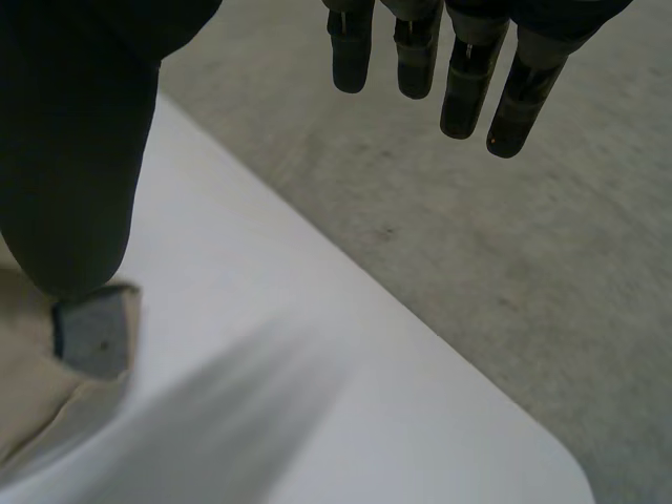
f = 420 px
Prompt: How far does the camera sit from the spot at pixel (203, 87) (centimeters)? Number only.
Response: 72.7

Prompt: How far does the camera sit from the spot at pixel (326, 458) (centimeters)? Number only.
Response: 31.6

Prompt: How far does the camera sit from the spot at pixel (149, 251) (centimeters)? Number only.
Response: 42.4

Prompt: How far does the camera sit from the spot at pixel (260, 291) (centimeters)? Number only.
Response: 46.7

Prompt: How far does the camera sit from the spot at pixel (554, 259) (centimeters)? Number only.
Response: 57.7

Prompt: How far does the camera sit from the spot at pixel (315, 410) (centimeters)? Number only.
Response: 35.3

